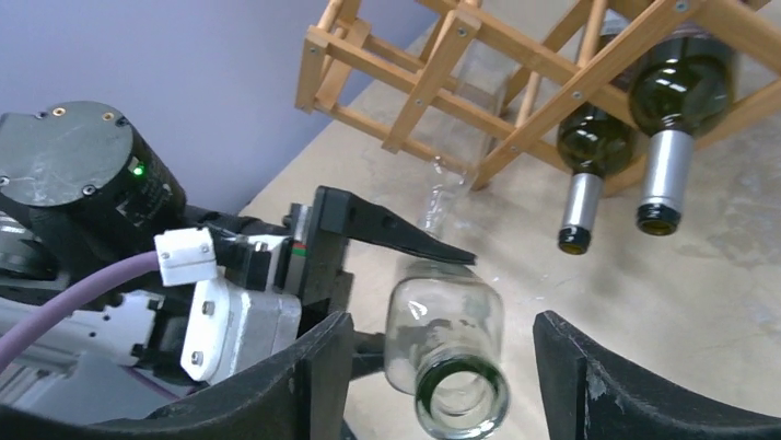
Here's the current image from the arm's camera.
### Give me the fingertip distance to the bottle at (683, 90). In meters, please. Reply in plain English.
Estimated at 0.279 metres.

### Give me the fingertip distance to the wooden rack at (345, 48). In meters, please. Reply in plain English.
Estimated at 0.357 metres.

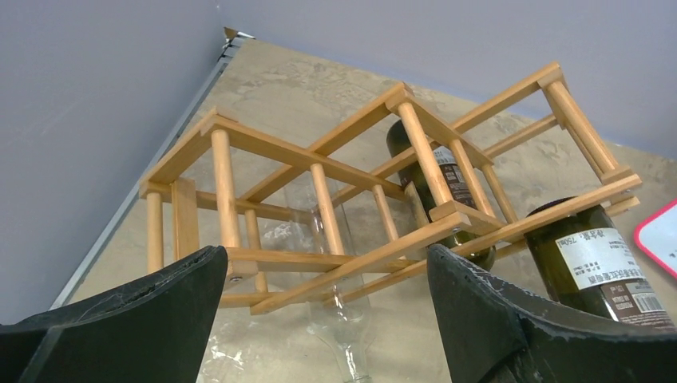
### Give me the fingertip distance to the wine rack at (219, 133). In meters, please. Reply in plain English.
Estimated at 0.151 metres.

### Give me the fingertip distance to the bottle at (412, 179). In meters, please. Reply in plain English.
Estimated at 0.283 metres.

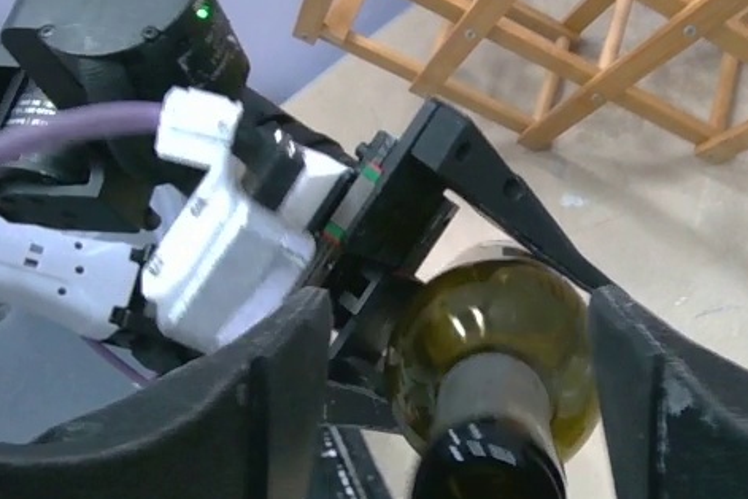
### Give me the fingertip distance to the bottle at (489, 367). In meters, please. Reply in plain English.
Estimated at 0.025 metres.

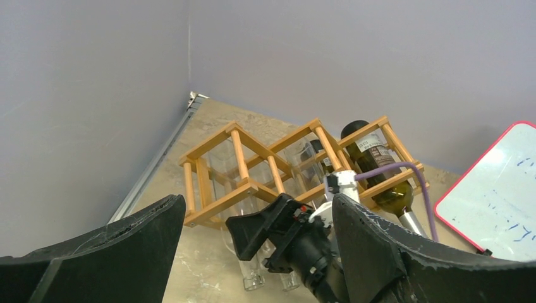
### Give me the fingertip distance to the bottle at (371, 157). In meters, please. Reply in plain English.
Estimated at 0.446 metres.

